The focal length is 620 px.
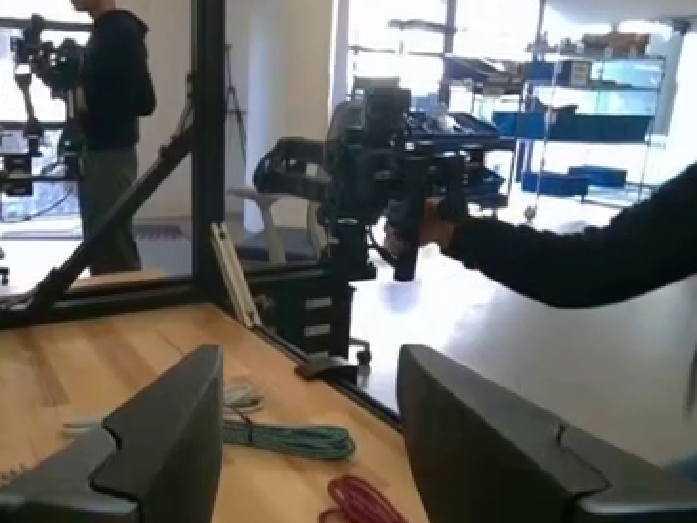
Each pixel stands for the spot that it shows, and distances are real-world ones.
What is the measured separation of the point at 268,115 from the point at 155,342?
3.69 meters

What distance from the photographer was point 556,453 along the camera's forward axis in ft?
0.23

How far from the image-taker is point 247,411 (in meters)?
0.54

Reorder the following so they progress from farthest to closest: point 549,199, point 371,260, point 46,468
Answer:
1. point 549,199
2. point 371,260
3. point 46,468

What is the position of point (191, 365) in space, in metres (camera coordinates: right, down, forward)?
(-0.024, 0.016, 0.093)

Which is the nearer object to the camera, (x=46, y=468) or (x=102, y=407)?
(x=46, y=468)

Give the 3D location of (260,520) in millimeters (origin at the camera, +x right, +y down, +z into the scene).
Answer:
(-57, 168, 396)

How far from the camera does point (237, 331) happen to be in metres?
0.72

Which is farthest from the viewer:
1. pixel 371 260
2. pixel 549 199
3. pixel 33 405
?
pixel 549 199

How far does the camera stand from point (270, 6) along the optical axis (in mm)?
4074

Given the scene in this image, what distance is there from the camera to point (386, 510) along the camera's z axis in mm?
404

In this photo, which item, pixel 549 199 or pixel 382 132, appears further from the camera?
pixel 549 199

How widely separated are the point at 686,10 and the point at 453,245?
4.96 meters

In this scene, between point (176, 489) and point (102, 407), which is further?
point (102, 407)

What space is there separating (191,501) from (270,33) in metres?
4.34

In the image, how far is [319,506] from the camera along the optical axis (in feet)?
1.36

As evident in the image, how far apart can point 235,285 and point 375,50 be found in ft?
13.39

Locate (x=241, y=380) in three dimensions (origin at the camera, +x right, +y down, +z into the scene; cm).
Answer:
(-10.5, 11.7, 59.7)

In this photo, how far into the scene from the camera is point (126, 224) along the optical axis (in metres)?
0.78

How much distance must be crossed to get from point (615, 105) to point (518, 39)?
86.7 centimetres

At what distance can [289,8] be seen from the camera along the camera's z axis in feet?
13.48

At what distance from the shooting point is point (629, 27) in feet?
15.88

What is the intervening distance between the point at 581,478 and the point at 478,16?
5231 mm
